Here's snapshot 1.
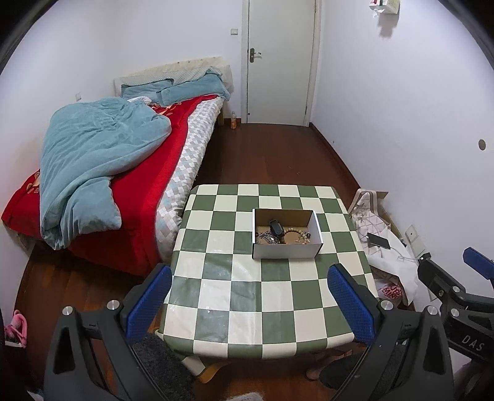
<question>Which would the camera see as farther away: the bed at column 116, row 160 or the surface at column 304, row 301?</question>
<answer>The bed at column 116, row 160, by depth.</answer>
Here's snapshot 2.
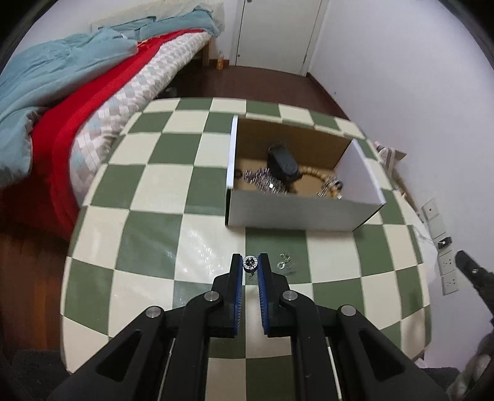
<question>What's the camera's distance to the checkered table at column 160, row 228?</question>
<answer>Roughly 20.6 centimeters.</answer>
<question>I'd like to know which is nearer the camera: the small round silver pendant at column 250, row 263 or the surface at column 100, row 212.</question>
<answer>It's the small round silver pendant at column 250, row 263.</answer>
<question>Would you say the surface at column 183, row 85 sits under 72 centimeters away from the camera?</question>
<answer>no</answer>
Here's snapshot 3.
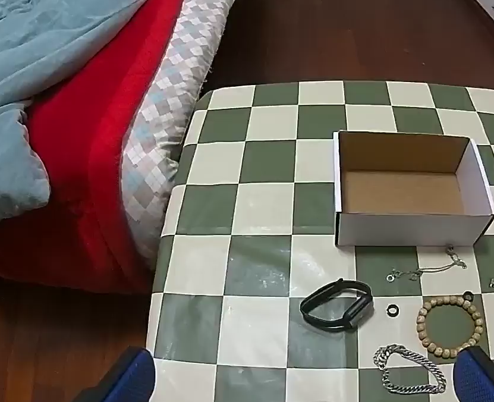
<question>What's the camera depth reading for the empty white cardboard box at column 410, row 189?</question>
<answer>Depth: 44.8 centimeters.</answer>
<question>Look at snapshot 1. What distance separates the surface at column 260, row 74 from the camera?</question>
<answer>I'd say 190.5 centimeters.</answer>
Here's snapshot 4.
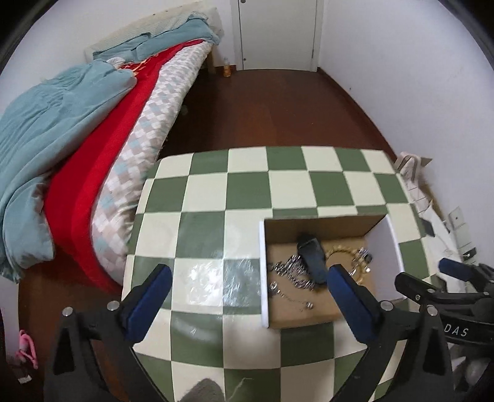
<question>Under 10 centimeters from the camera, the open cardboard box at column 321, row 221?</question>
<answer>no</answer>
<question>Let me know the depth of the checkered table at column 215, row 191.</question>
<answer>32.8 centimeters.</answer>
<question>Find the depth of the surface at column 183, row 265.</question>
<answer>Looks like 26.3 centimeters.</answer>
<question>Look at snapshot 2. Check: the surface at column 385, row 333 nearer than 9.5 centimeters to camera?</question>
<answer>no</answer>
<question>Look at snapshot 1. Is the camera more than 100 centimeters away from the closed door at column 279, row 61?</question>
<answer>yes</answer>
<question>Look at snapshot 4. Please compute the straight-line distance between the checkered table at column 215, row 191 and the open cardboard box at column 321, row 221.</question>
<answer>Around 18.7 centimeters.</answer>
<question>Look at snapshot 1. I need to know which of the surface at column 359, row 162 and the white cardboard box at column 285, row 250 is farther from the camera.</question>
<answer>The surface at column 359, row 162 is the farther one.</answer>
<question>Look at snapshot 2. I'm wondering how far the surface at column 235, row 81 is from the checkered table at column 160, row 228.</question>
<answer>Roughly 174.8 centimeters.</answer>
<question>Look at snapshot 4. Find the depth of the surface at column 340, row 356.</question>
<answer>Roughly 18.3 centimeters from the viewpoint.</answer>
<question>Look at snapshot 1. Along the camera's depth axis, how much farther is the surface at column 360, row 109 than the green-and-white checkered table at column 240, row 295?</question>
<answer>It's 76.9 centimeters farther away.</answer>
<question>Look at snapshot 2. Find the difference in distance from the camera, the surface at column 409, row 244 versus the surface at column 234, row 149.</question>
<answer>That's about 5.8 centimeters.</answer>
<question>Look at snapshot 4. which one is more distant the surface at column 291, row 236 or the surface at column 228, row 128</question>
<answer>The surface at column 228, row 128 is deeper.</answer>
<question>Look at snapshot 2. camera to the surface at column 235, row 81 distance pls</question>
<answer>Approximately 146.7 centimeters.</answer>
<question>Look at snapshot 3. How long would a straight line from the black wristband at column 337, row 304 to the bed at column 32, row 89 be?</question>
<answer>66.4 centimeters or so.</answer>
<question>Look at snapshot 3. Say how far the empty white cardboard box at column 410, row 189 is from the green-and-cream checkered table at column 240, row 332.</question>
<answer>Roughly 28.3 centimeters.</answer>
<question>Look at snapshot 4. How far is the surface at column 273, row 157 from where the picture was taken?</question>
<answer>It's about 36.4 centimeters away.</answer>
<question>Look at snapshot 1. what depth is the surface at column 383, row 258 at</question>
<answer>Looks like 72.4 centimeters.</answer>
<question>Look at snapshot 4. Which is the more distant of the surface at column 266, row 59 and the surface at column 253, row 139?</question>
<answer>That's the surface at column 266, row 59.</answer>
